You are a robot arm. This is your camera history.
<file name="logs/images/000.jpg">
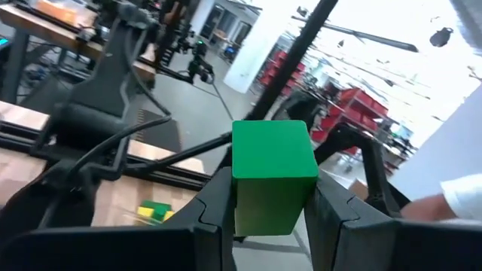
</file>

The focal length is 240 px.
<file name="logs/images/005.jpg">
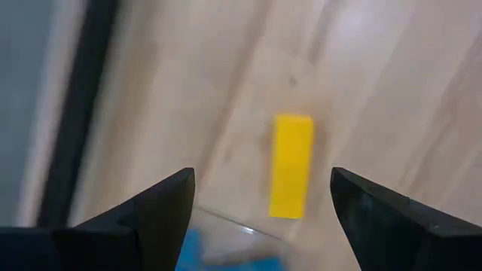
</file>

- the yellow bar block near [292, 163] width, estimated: 2.8 centimeters
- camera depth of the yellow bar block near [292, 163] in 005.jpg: 17.2 centimeters
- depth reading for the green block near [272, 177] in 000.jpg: 8.7 centimeters
